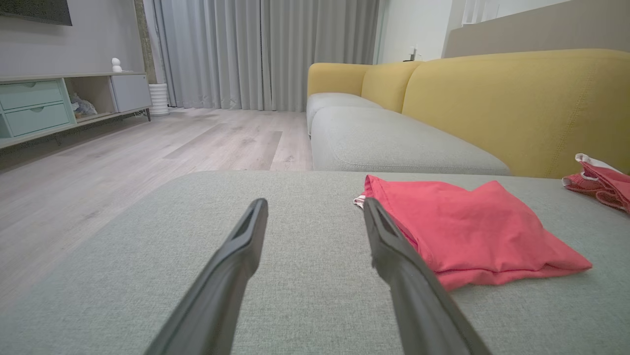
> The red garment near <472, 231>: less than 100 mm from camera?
No.
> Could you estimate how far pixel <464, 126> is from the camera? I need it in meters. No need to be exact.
0.98 m.
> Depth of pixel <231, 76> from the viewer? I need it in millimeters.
3374 mm.
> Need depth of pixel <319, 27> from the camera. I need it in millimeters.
3198 mm.
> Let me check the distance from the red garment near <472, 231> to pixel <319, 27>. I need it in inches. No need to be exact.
145 in.
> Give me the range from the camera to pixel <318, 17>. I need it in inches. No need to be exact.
124 in.
